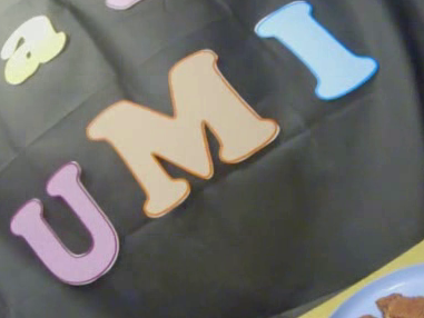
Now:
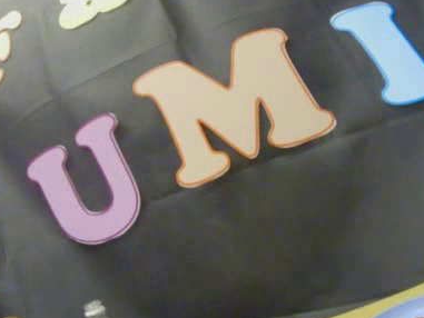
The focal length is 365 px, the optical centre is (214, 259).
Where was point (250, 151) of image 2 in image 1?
[206, 172]
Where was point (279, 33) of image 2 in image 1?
[209, 54]
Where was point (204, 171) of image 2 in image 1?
[167, 199]
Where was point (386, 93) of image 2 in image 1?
[320, 90]
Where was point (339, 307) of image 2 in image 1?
[318, 299]
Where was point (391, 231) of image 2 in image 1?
[352, 221]
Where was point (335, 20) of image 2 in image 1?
[259, 29]
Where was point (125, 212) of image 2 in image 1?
[106, 250]
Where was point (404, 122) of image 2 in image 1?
[343, 114]
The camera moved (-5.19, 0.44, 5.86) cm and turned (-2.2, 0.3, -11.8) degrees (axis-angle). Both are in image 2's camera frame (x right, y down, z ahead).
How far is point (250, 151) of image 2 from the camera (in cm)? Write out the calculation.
Match in image 1: (206, 172)
Lens distortion: too large to triangulate
Depth ≈ 72.5 cm
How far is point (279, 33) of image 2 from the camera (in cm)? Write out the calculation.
Match in image 1: (209, 54)
Lens distortion: too large to triangulate
Depth ≈ 65.0 cm
